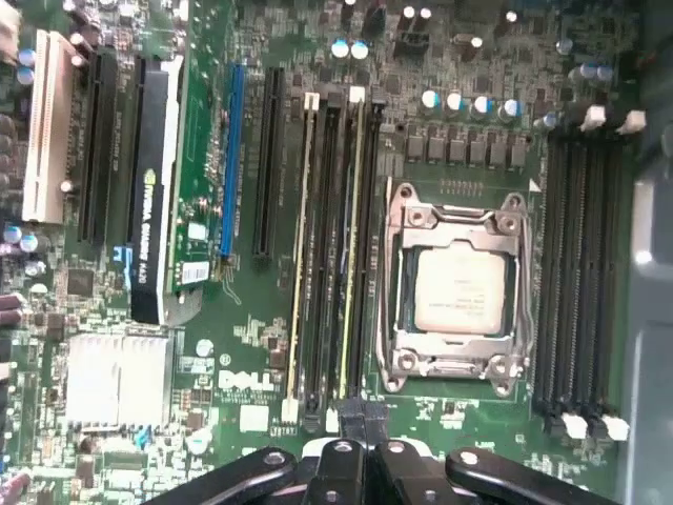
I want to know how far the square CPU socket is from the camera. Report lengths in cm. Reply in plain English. I'd say 20.1 centimeters.
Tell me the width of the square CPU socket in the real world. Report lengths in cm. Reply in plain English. My estimate is 4.4 centimeters.
